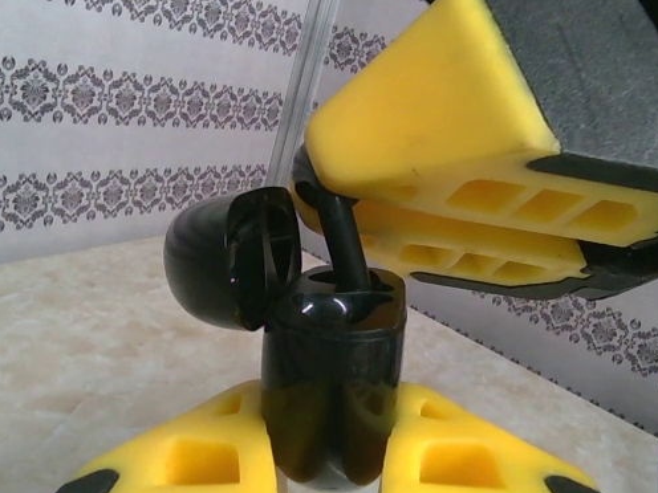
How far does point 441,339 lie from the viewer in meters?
0.735

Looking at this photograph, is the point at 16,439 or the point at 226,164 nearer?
the point at 16,439

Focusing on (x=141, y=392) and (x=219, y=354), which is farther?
(x=219, y=354)

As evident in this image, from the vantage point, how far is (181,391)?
0.495 metres

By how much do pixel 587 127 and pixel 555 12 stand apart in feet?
0.074

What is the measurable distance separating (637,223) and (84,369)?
49.9 cm

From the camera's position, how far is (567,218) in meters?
0.094

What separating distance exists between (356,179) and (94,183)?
2.233 ft

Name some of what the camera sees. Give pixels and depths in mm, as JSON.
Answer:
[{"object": "black charging case", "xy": [333, 370], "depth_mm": 68}, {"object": "black earbud", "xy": [342, 243], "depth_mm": 93}]

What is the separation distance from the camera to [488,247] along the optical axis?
0.110 m

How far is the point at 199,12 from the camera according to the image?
2.325 ft

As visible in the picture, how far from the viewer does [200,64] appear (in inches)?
29.43

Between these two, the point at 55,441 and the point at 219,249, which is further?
the point at 55,441

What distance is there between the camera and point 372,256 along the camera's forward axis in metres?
0.118

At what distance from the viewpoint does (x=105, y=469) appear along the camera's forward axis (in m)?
0.063

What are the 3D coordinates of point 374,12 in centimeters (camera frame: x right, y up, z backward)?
(7.5, 38.4, -84.0)

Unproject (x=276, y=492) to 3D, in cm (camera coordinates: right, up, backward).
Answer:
(-0.6, -2.8, -6.1)

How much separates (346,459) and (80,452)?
40.3 cm
